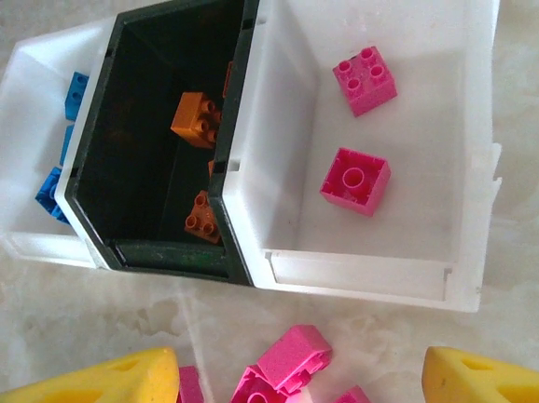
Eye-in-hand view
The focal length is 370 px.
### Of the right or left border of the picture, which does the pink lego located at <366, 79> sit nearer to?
right

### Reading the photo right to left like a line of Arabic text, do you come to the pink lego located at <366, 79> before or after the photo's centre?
before

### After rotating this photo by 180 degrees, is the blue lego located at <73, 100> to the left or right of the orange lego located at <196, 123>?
right

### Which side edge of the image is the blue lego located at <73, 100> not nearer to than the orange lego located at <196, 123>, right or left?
right

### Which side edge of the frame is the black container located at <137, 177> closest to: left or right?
left

